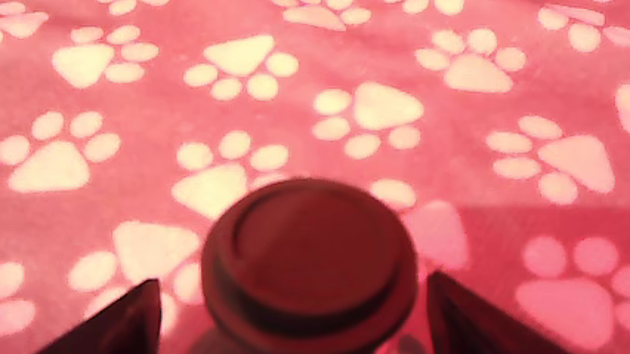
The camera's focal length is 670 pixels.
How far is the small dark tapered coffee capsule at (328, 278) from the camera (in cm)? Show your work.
Actual span ≈ 3.2 cm
Edge pixels: (239, 342), (402, 226)
Apparent span = sqrt((402 - 239)^2 + (342 - 226)^2) = 200 px
Distance = focal length * actual span / apparent span = 670 * 3.2 / 200 = 10.7 cm
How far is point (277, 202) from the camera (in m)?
0.11
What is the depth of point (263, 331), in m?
0.10
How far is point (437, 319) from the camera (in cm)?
12.0
